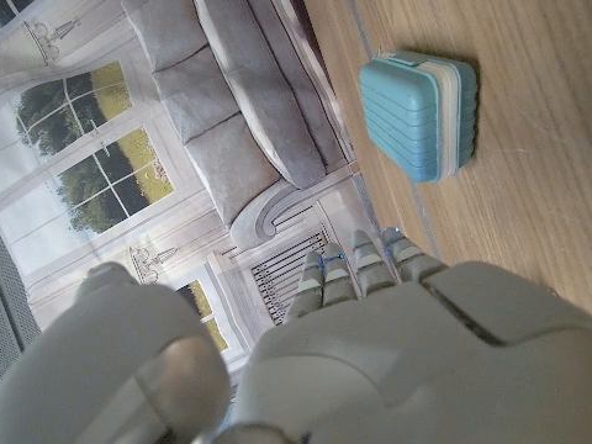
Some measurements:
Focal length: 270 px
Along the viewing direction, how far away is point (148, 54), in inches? The estimated depth of point (148, 54) from the camera is 26.6 inches.
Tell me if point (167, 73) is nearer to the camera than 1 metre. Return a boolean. True
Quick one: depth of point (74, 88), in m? Seen from the camera, point (74, 88) lies at a depth of 0.646 metres.
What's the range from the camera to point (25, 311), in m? Point (25, 311) lies at roughly 1.274 metres from the camera.
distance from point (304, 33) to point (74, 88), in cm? Between point (304, 33) and point (74, 88), the distance is 54.8 centimetres.
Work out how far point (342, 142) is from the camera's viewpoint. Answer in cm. Looking through the camera, point (342, 142) is about 63.7 centimetres away.
